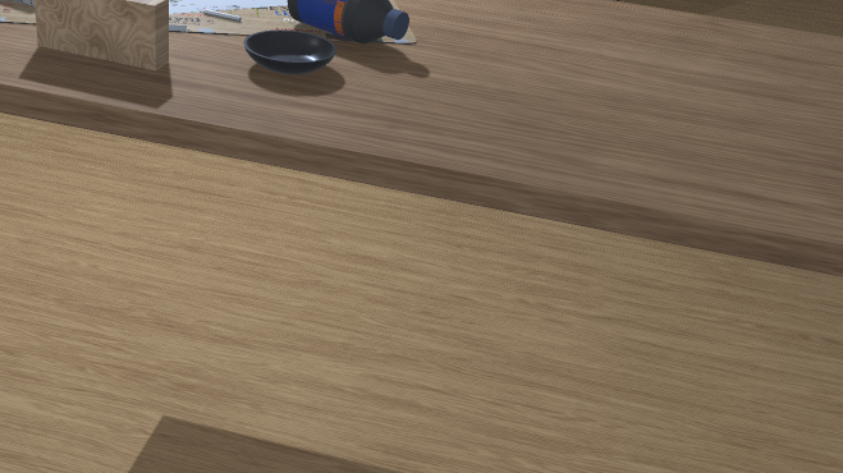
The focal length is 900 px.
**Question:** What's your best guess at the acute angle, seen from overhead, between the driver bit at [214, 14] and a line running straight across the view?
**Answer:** roughly 16°

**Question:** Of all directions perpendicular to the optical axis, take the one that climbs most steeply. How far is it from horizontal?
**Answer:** roughly 60°

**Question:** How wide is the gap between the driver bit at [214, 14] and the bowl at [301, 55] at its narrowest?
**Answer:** roughly 90 mm

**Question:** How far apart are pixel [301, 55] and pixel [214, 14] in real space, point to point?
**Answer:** roughly 148 mm

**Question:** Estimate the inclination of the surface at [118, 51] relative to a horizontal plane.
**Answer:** roughly 90°

